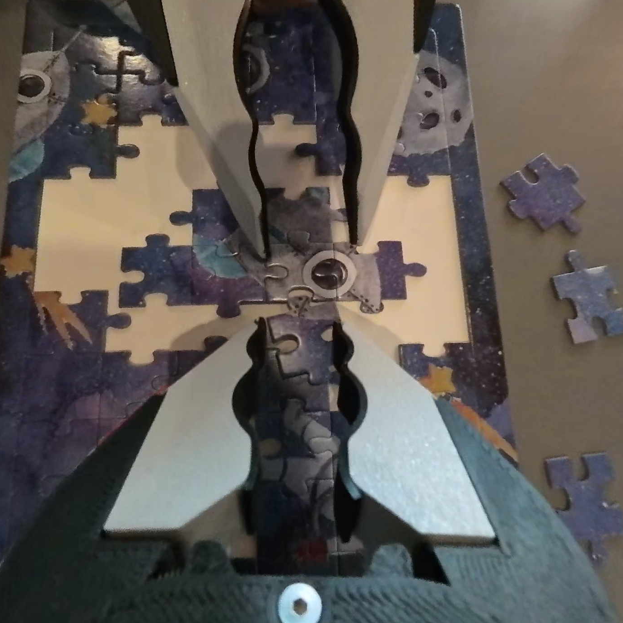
As far as I can tell, point (436, 470) is 3 inches from the camera.
As far as I can tell, point (202, 187) is 7 inches from the camera.
As far as I can tell, point (133, 146) is 7 inches from the camera.
As far as I can tell, point (318, 304) is 6 inches from the camera.
